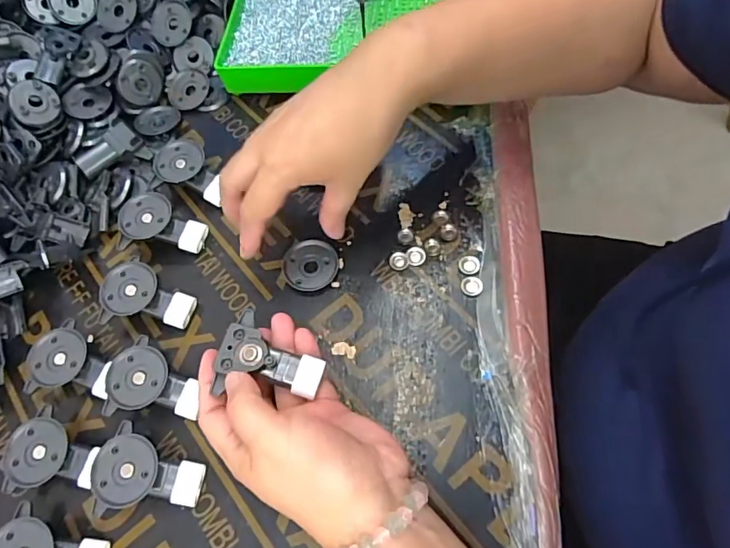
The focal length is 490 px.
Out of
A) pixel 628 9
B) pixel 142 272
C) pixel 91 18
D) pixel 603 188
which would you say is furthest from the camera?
pixel 603 188

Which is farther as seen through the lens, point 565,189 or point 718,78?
point 565,189

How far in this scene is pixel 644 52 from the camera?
0.346 metres

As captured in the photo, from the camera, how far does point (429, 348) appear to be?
353mm

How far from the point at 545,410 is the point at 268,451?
0.603 feet

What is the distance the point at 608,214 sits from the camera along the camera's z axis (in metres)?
1.157

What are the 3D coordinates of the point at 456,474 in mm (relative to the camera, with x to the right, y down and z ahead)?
(57, 126, 317)

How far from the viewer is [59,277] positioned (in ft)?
1.319

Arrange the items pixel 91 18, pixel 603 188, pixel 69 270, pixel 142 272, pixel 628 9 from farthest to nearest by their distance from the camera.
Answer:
pixel 603 188
pixel 91 18
pixel 69 270
pixel 142 272
pixel 628 9

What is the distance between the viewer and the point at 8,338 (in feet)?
1.231

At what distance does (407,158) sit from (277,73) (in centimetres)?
13.7

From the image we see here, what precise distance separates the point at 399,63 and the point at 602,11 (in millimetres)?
141

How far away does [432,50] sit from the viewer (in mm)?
290

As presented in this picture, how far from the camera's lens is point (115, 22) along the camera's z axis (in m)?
0.464

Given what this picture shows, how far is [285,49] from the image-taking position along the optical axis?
1.507 feet

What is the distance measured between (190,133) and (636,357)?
0.402 meters

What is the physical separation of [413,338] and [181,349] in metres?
0.173

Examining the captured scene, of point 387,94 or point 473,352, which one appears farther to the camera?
point 473,352

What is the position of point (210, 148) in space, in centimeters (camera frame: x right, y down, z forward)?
(-14.4, -11.7, 45.0)

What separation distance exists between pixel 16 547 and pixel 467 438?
29.0cm

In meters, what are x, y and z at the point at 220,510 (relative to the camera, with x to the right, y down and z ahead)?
(-0.094, 0.154, 0.315)

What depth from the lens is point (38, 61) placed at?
1.404 ft

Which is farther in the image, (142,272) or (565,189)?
(565,189)
